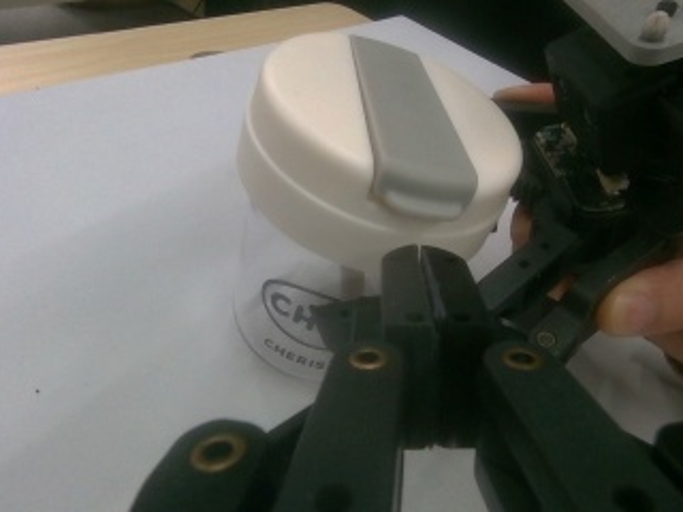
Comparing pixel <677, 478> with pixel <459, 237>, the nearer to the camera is pixel <677, 478>.
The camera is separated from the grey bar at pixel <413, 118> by 109 millimeters.
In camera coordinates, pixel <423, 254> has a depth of 98 millimeters.
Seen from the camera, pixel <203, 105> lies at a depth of 321 millimeters.
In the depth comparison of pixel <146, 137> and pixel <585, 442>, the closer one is pixel <585, 442>.
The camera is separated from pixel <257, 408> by 184 millimeters.
